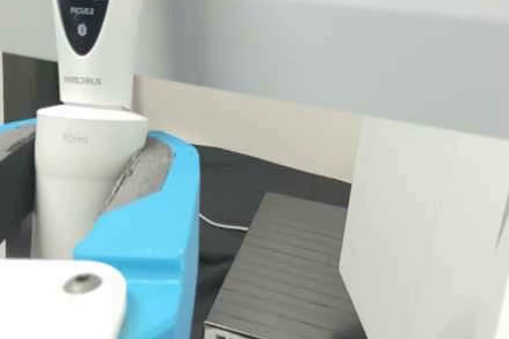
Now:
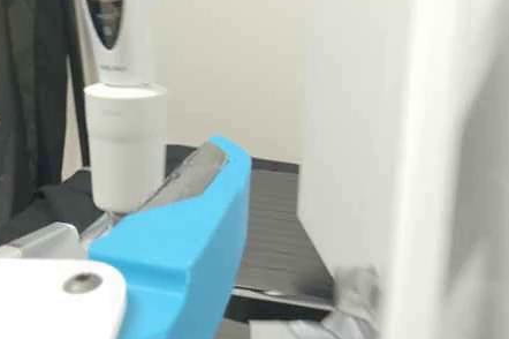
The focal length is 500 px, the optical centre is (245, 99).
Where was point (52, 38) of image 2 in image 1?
hidden
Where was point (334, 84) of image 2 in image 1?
[394, 148]
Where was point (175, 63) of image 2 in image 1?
hidden
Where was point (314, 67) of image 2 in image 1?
[371, 120]
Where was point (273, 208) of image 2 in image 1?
[311, 246]
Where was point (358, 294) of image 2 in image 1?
out of view
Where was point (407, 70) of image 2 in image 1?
out of view
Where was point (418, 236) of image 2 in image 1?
out of view
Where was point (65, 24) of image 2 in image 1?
hidden
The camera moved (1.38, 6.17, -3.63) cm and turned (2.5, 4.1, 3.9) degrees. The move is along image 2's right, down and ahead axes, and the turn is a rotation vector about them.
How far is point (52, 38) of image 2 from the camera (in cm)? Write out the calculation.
Match in image 1: hidden, so can't triangulate
Depth ≈ 121.8 cm
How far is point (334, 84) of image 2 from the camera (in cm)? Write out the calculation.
Match in image 1: (394, 148)
Lens distortion: small
With the camera's turn undone = (394, 148) rotated by (-2.5, -4.1, -3.9) degrees = (360, 160)
Shift in y = 160 - 84 = 76 px
Pixels from centre = 160 - 99 = 61 px
Depth = (focal length · move down - pixels from centre · move ahead) / shift = (500 · 6.17 - 61 · (-3.63)) / 76 = (3085 - (-221.43)) / 76 = 3306.43 / 76 = 43.5 cm
